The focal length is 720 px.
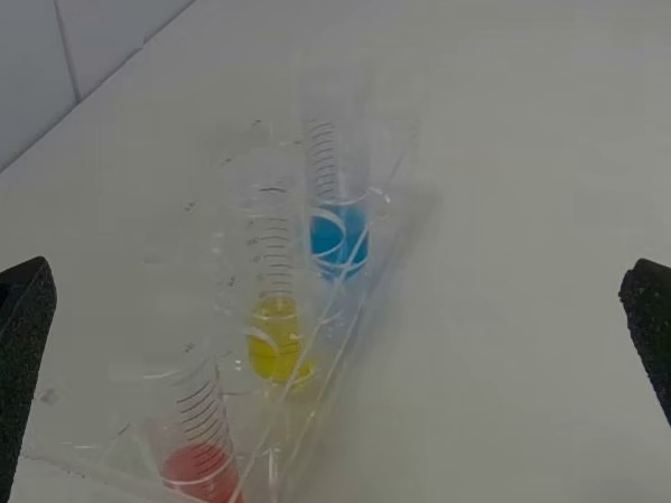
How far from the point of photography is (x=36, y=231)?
409mm

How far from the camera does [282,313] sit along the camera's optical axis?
0.279 metres

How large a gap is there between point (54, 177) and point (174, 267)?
4.65 inches

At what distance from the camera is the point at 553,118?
51.5 centimetres

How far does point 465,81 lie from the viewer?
549 millimetres

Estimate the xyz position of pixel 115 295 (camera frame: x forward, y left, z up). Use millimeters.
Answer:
(374, 116, -23)

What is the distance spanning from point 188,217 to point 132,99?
0.143 metres

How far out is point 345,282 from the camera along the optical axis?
0.376 meters

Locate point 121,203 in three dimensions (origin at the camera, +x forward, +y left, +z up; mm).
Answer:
(431, 130, 29)

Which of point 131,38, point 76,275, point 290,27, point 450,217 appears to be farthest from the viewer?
point 290,27

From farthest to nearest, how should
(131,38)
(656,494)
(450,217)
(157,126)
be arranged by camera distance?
(131,38) > (157,126) > (450,217) > (656,494)

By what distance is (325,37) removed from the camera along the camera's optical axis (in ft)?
1.947

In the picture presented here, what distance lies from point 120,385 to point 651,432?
24.1cm

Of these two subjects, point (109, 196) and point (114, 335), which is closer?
point (114, 335)

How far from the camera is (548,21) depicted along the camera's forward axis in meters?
0.625

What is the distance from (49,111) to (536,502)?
0.388 meters

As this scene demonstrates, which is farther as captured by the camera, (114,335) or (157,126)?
(157,126)

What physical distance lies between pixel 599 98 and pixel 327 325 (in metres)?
0.298

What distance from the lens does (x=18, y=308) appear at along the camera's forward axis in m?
0.101

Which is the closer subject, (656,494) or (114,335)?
(656,494)

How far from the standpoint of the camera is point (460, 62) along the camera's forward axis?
22.42 inches

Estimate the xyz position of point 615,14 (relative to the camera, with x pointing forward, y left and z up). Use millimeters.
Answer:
(639, -233, 198)

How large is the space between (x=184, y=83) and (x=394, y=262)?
236mm
